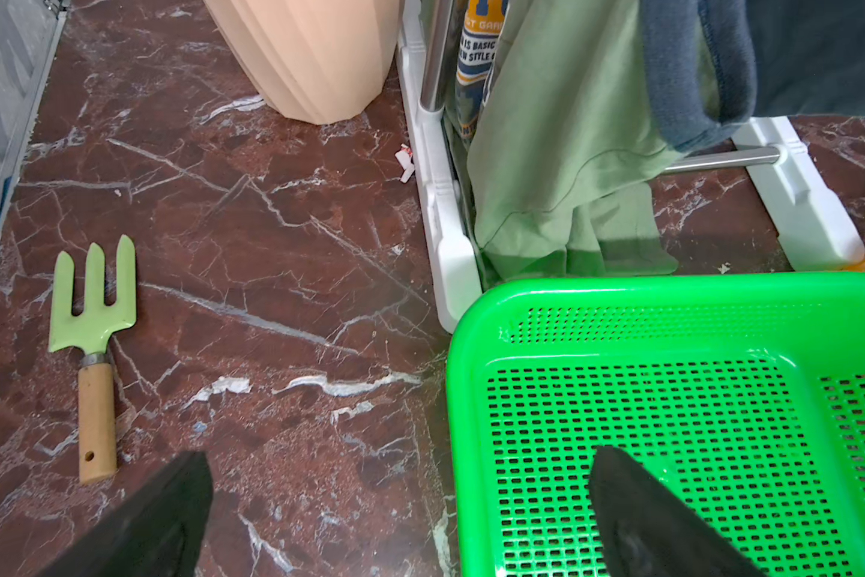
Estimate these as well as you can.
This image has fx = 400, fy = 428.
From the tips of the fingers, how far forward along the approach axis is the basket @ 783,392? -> 8.1 inches
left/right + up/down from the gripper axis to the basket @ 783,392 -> Right: 13.7 inches and down: 7.5 inches
